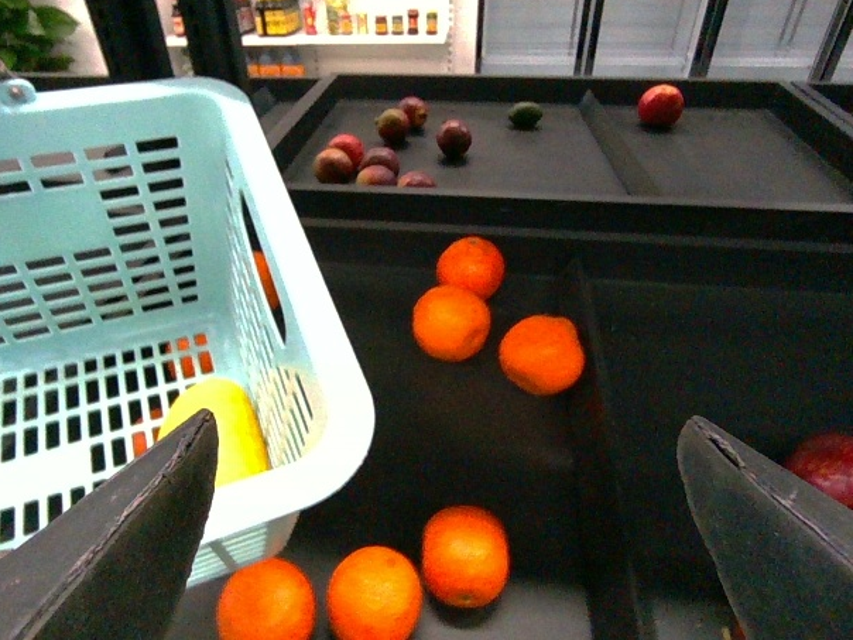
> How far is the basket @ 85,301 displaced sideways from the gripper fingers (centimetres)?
left by 23.7 centimeters
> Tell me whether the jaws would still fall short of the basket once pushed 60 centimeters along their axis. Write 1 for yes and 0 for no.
0
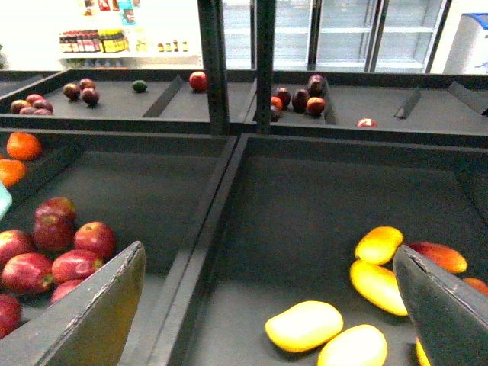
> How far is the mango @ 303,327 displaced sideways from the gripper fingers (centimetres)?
right by 7.8 centimeters
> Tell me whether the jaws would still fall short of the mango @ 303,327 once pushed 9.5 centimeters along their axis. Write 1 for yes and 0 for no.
1
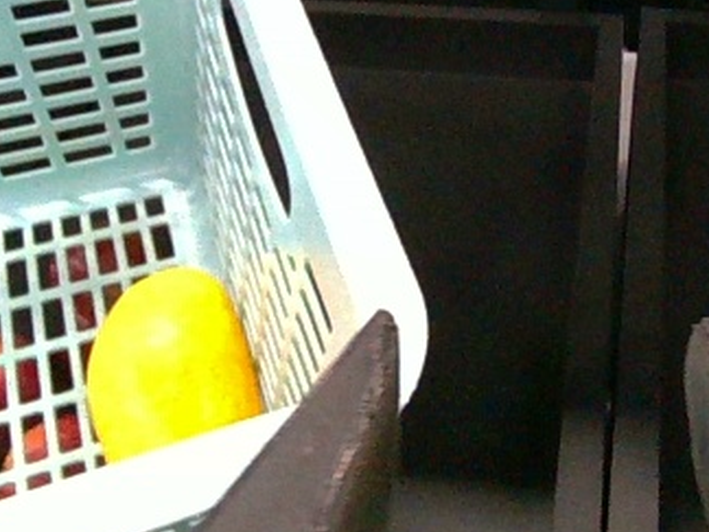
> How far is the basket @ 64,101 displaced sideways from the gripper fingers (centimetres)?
left by 20.6 centimeters
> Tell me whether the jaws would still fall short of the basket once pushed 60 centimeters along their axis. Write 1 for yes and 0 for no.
0
